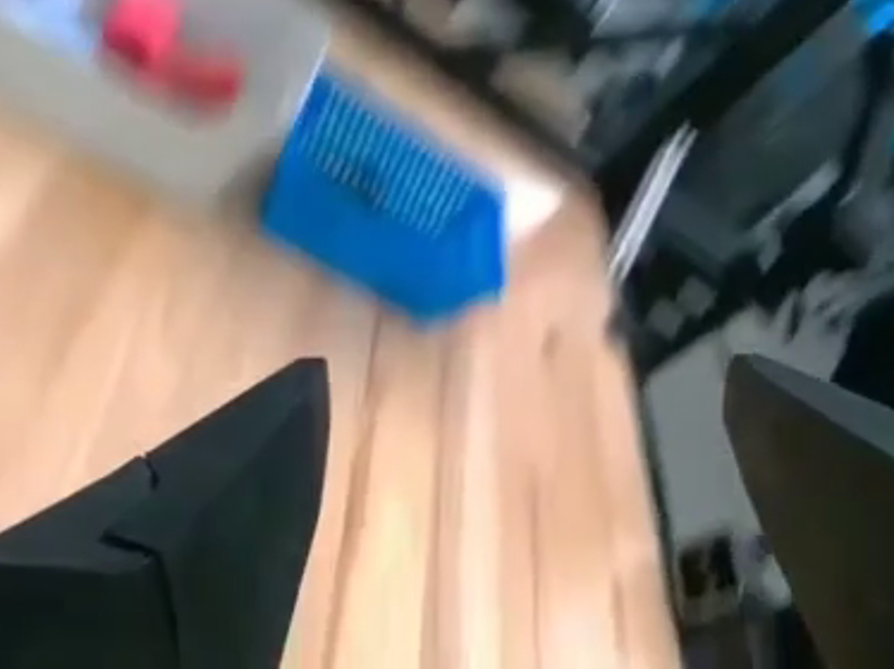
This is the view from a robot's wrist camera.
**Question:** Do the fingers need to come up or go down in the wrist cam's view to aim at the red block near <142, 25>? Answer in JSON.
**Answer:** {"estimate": "up"}

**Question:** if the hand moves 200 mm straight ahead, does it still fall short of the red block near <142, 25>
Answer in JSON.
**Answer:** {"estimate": true}

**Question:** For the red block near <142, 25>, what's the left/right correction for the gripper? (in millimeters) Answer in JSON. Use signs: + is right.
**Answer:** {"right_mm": -180}

